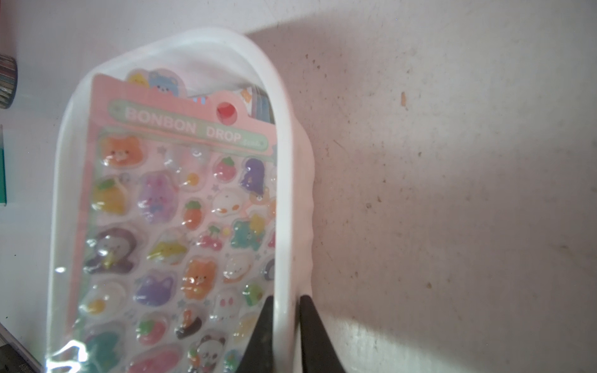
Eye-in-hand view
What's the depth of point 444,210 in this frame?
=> about 108 mm
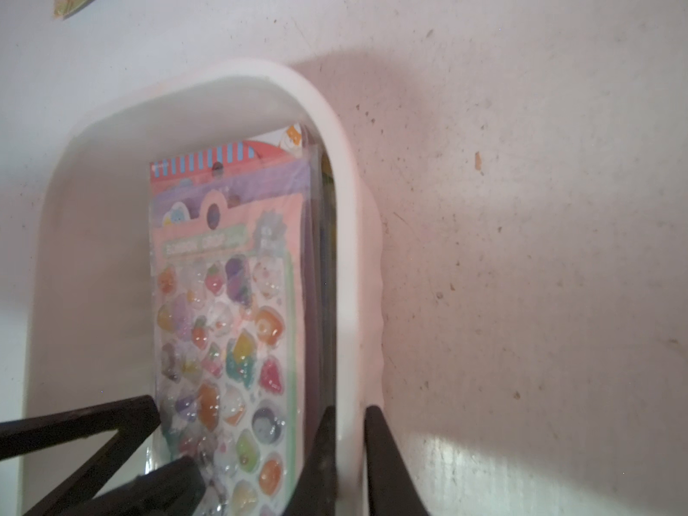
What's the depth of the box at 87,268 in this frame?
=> about 155 mm
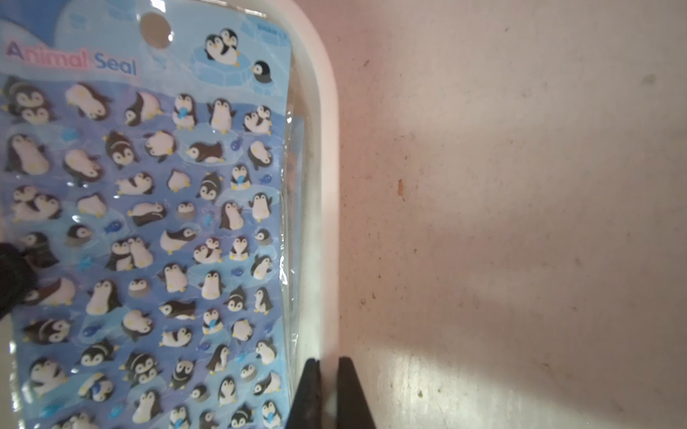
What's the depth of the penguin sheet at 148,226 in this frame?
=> about 110 mm
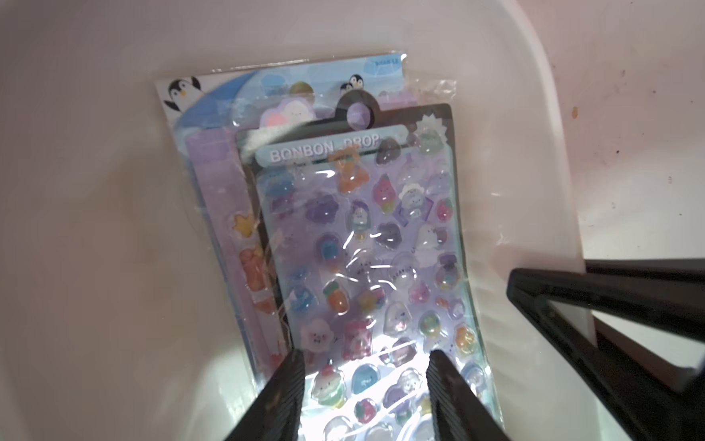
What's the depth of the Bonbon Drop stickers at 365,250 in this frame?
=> about 123 mm
